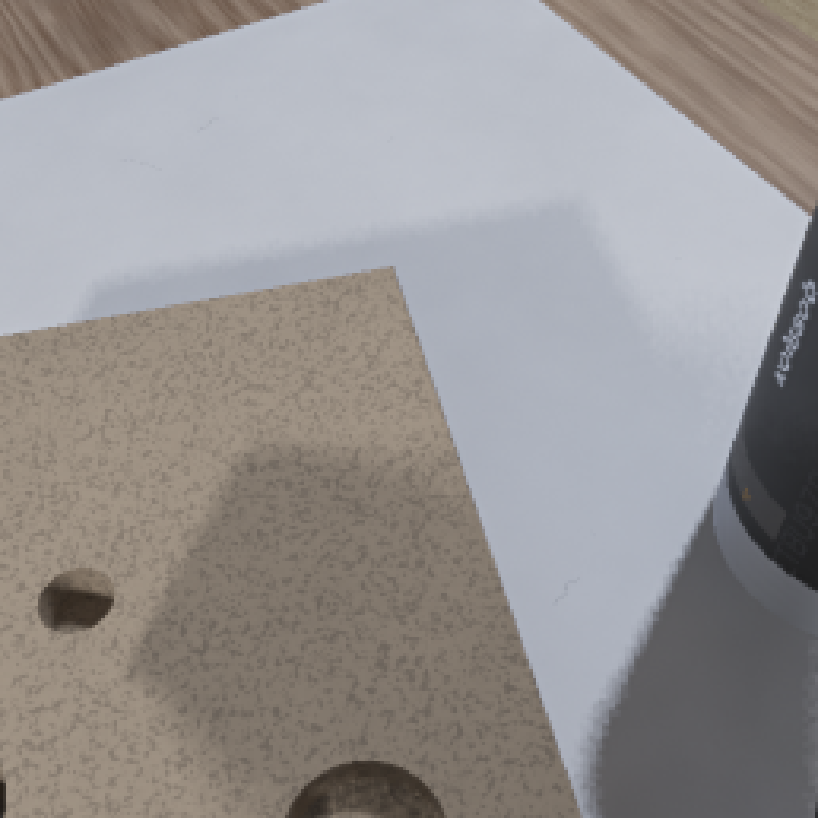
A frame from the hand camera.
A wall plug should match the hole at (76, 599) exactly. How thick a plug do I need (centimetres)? 1.1 cm.
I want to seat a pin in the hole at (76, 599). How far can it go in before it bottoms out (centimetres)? 0.8 cm.
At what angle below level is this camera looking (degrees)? 48 degrees.
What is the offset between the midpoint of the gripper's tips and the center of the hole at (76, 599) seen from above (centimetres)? 5.9 cm.
